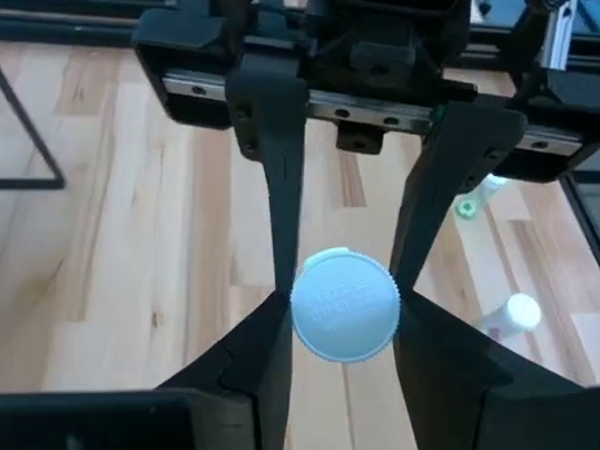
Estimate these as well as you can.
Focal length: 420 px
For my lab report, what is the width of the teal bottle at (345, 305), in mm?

25 millimeters

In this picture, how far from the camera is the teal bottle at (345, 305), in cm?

9.6 centimeters

